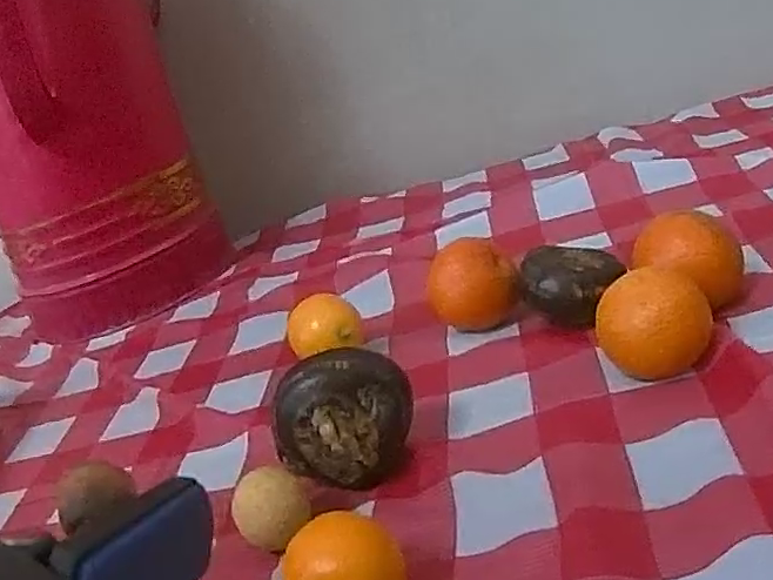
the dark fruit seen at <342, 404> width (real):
45 mm
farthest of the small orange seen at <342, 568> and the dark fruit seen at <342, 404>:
The dark fruit
